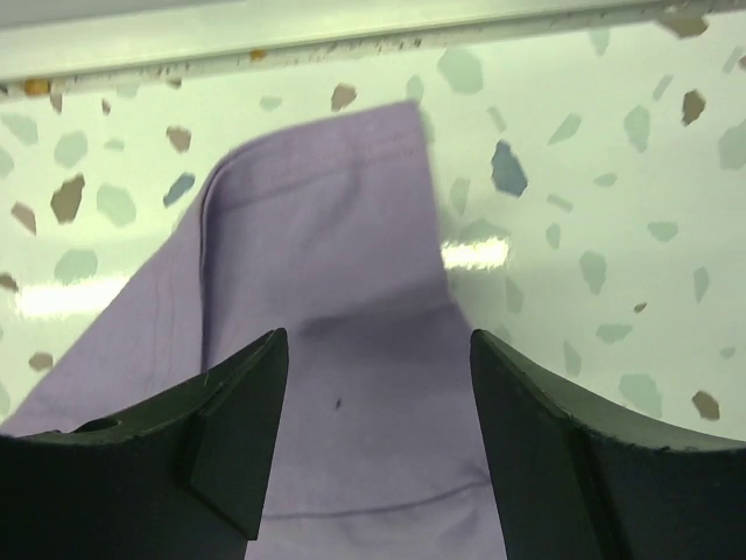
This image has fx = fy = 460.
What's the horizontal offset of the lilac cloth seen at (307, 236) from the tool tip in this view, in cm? left: 2.9
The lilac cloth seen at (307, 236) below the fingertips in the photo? no
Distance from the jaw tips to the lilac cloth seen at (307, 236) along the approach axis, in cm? 5.0
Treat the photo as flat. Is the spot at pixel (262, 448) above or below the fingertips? below
